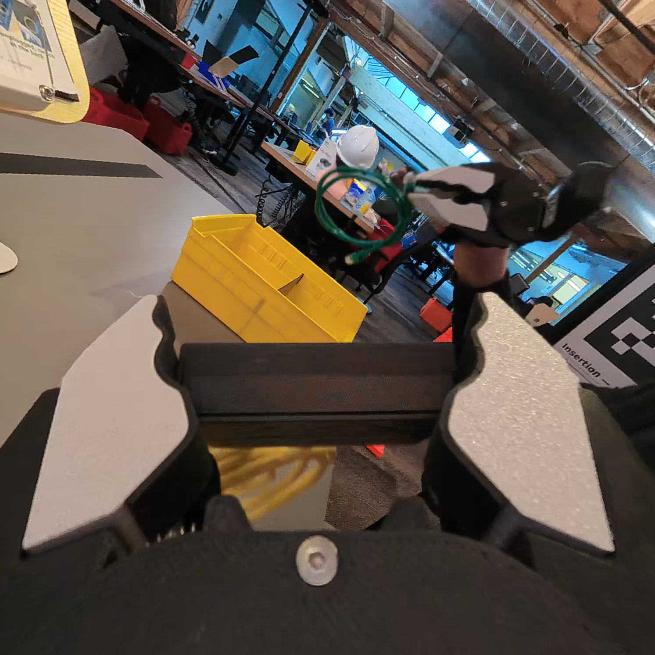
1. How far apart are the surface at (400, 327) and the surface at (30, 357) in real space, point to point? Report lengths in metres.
3.701 metres
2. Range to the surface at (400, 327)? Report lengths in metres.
3.854 metres
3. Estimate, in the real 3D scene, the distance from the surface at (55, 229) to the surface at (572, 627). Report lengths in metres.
0.568 metres
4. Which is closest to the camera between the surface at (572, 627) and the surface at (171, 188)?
the surface at (572, 627)
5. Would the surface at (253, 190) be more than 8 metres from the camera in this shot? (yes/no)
no
